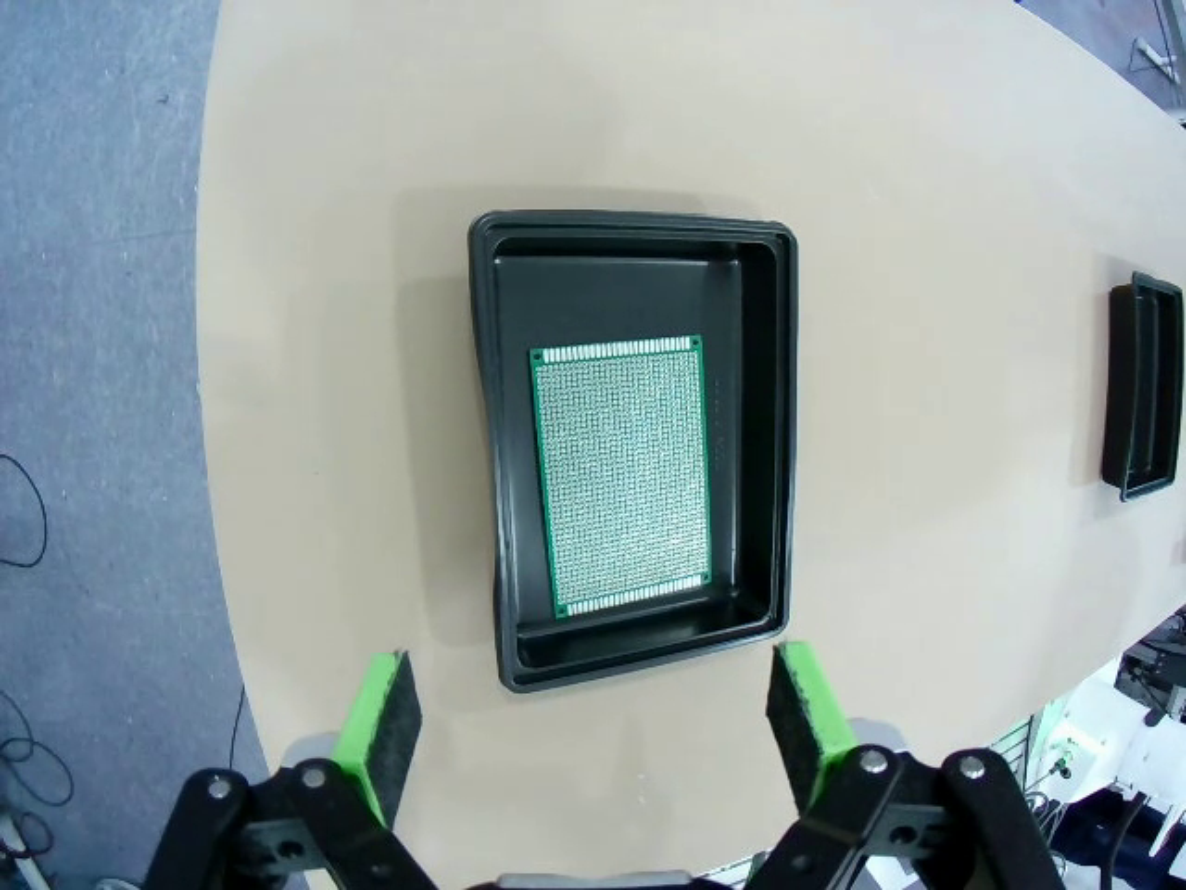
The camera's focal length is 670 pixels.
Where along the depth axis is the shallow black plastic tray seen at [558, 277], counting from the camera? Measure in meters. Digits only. 0.270
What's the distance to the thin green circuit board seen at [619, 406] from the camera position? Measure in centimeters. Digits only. 28.8
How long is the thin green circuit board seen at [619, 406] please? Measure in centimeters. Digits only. 11.8
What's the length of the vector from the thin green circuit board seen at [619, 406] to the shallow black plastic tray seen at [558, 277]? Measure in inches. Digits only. 2.4
